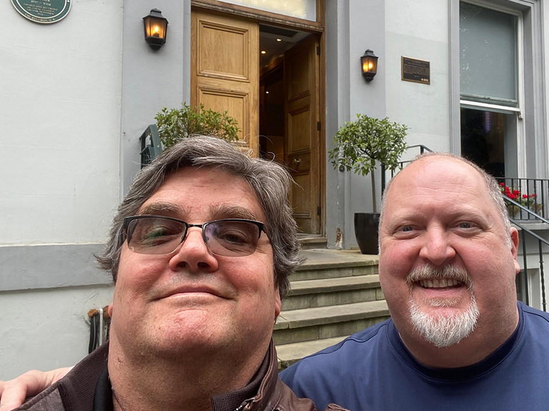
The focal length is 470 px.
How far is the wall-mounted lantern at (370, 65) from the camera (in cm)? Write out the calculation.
Edges: (367, 49), (370, 81)
True span ≈ 36.2 cm
Apparent span = √((370 - 367)² + (81 - 49)²) = 32 px
Depth = focal length · true span / apparent span = 470 · 36.2 / 32 = 531.7 cm
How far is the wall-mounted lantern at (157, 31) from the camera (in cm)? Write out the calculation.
Edges: (153, 8), (158, 49)
True span ≈ 37.2 cm
Apparent span = √((158 - 153)² + (49 - 8)²) = 41 px
Depth = focal length · true span / apparent span = 470 · 37.2 / 41 = 426.4 cm
